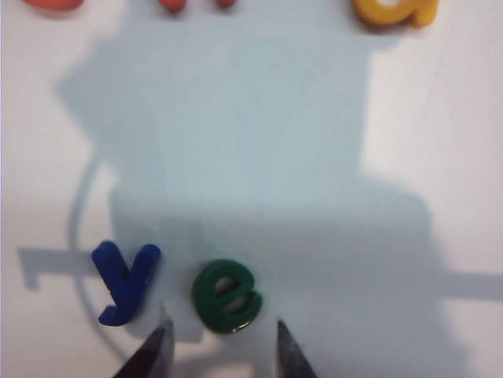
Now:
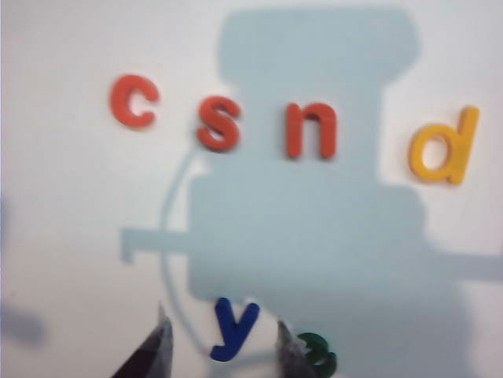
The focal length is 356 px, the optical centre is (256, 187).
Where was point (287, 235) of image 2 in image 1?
[183, 139]
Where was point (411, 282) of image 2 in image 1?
[365, 189]
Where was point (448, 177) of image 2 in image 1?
[412, 15]
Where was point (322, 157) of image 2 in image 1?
[220, 6]
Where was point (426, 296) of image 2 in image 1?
[386, 207]
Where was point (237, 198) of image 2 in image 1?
[100, 88]
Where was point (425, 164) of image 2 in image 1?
[378, 1]
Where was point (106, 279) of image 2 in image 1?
out of view
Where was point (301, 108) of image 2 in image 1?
out of view
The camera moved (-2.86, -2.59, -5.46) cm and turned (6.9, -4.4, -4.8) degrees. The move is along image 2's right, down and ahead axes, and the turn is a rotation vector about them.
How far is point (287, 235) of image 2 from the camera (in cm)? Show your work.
Same point in image 1: (183, 139)
Lens distortion: small
With the camera's turn undone = (183, 139) rotated by (-6.9, 4.4, 4.8) degrees = (214, 178)
Parallax in x = 214 − 287 = -73 px
Pixels from centre = 214 − 256 = -42 px
Depth = (focal length × move right − pixels from centre × move ahead) ÷ parallax = (356 × (-2.86) − (-42) × (-5.46)) ÷ (-73) = (-1018.16 − 229.32) ÷ (-73) = -1247.48 ÷ (-73) = 17.1 cm
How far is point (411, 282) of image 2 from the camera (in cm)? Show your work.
Same point in image 1: (365, 189)
Lens distortion: small
With the camera's turn undone = (365, 189) rotated by (-6.9, 4.4, 4.8) degrees = (394, 243)
Parallax in y = 243 − 282 = -39 px
Pixels from centre = 243 − 187 = 56 px
Depth = (focal length × move down − pixels from centre × move ahead) ÷ parallax = (356 × (-2.59) − 56 × (-5.46)) ÷ (-39) = (-922.04 − (-305.76)) ÷ (-39) = -616.28 ÷ (-39) = 15.8 cm
